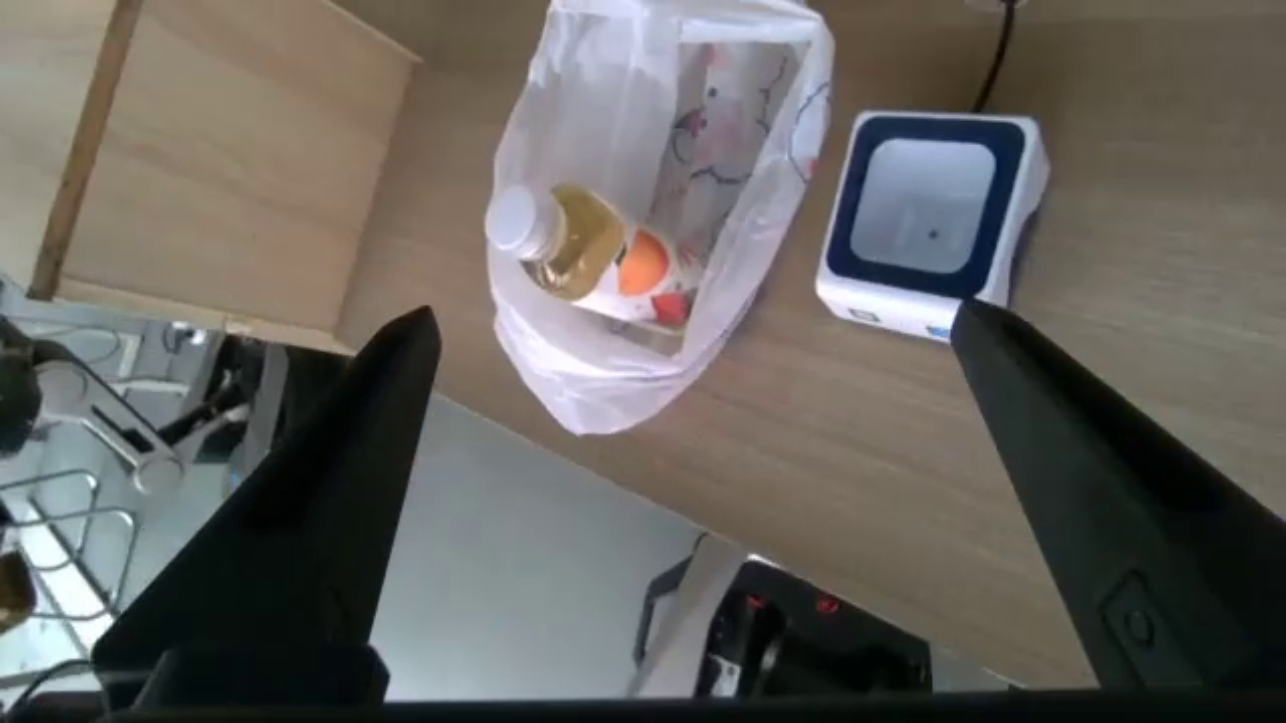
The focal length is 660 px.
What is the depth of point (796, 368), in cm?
42.7
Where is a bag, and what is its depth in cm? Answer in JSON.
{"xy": [672, 117], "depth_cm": 49.2}
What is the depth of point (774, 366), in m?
0.43
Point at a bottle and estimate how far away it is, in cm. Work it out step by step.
Location: (595, 260)
Edge pixels: (565, 300), (618, 215)
Apparent span = √((618 − 565)² + (300 − 215)²) = 100 px
Actual span ≈ 5.8 cm
Distance = focal length × actual span ÷ apparent span = 660 × 5.8 ÷ 100 = 38.3 cm
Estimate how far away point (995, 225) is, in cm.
32.3
